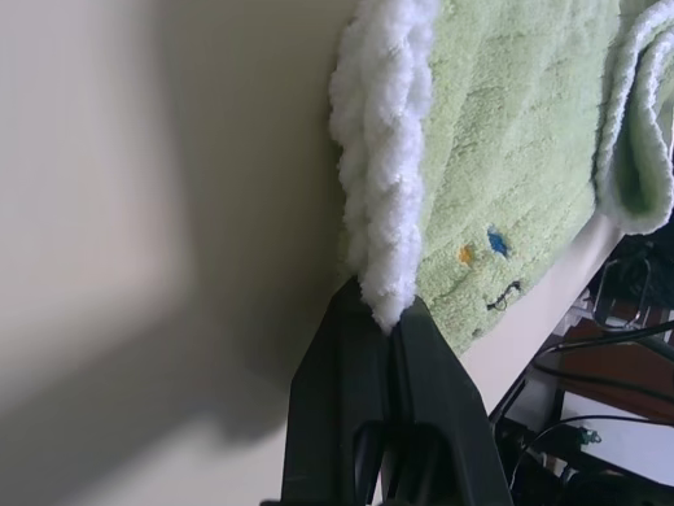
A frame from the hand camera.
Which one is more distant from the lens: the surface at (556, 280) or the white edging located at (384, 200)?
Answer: The surface at (556, 280).
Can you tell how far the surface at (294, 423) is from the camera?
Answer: 0.081 meters.
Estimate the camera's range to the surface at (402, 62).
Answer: 0.095 meters.
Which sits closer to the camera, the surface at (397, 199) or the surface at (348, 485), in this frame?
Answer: The surface at (348, 485).
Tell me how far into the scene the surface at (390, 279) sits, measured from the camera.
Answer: 0.103 meters.
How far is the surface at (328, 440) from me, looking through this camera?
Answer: 0.079 meters.
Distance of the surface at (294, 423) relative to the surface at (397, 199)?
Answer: 0.046 meters.
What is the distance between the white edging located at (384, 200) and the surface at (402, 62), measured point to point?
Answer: 0.025 meters.
